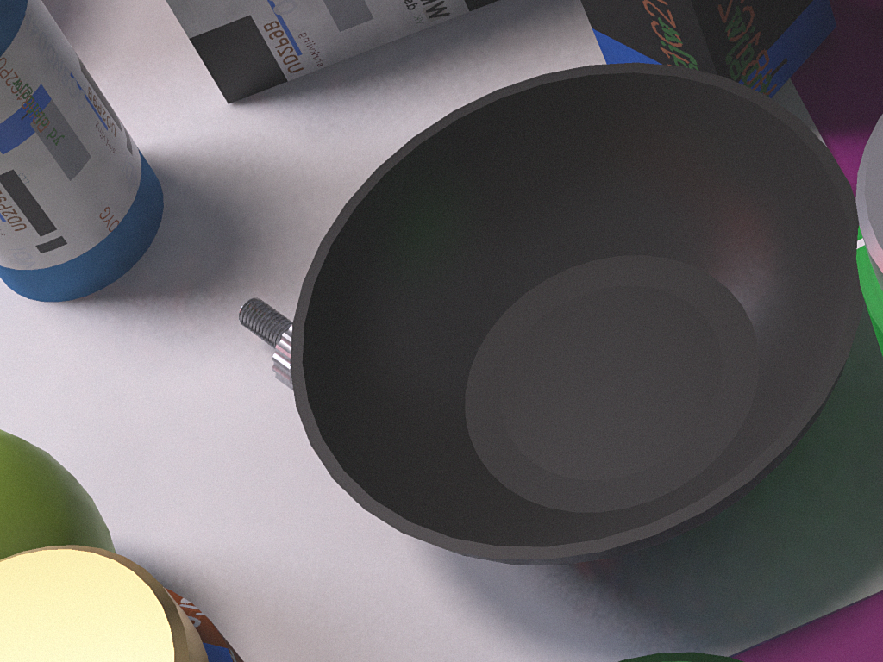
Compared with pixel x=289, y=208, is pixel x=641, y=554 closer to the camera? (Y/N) Y
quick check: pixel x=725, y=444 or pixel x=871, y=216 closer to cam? pixel x=871, y=216
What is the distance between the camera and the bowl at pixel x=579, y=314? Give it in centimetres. 61.8
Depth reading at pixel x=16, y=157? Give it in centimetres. 63.2
